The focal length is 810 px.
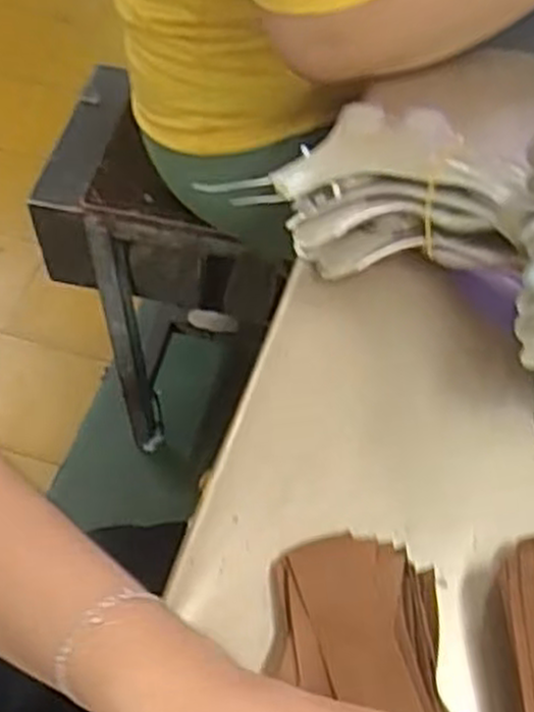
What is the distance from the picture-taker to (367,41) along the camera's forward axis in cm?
52.5

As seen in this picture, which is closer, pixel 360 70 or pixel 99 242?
pixel 360 70

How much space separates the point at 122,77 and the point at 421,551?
75.8 cm

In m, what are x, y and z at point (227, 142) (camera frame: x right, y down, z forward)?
(-0.034, -0.177, 0.704)

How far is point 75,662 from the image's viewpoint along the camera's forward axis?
0.247m

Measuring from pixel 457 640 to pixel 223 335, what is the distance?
0.856 m

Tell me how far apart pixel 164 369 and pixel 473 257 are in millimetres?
835

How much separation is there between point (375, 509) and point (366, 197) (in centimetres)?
17.8

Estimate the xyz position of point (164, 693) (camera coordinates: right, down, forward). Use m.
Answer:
(-0.031, 0.102, 0.233)

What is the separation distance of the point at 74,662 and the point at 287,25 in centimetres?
41.1

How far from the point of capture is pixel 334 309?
47.9 cm

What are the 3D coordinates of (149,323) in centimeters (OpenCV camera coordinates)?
(-17.8, -4.4, 121.9)

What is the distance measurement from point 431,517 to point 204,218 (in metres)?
0.488

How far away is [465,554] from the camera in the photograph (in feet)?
1.285

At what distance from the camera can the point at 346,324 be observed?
0.471 meters

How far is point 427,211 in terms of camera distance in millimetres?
456

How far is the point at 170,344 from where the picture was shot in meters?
1.225

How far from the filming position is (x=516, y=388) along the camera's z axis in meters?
0.446

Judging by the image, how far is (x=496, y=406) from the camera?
17.34 inches
